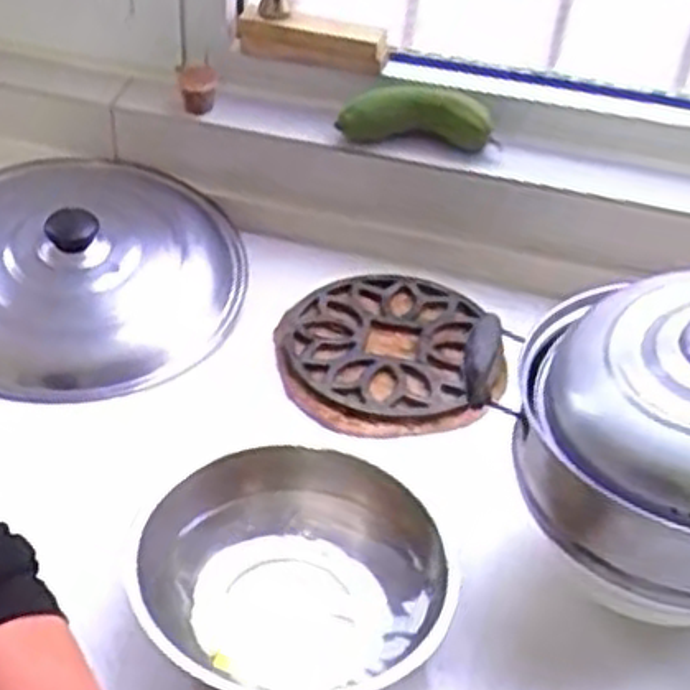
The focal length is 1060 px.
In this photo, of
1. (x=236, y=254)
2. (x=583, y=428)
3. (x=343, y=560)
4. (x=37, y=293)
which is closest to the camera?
(x=583, y=428)

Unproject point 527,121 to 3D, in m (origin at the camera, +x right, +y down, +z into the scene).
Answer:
(0.181, -0.223, 1.101)

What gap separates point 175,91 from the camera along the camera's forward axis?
3.424ft

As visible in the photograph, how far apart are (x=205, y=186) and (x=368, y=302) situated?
21.5 cm

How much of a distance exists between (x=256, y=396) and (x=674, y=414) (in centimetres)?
49.3

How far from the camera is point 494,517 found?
0.83 meters

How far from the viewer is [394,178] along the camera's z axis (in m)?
1.01

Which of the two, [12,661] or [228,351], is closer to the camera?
[12,661]

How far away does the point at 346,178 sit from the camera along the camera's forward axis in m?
1.02

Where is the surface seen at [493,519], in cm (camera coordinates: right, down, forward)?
(11.5, 13.6, 83.4)

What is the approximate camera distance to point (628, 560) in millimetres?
631

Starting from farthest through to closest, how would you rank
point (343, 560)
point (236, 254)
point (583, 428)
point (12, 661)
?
point (236, 254) → point (343, 560) → point (583, 428) → point (12, 661)

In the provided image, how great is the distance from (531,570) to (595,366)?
0.15m

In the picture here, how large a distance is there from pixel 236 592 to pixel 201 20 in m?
0.54

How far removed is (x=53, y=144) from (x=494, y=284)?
46.5cm

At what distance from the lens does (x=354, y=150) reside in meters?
1.02

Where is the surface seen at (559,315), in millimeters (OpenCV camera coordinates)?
(147, -20, 752)

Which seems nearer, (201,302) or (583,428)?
(583,428)

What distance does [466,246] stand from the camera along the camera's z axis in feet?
3.37

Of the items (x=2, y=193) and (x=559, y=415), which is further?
(x=2, y=193)

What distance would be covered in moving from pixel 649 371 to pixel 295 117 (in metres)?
0.49

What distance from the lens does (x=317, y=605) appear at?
2.312 ft

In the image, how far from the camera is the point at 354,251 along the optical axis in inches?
41.23
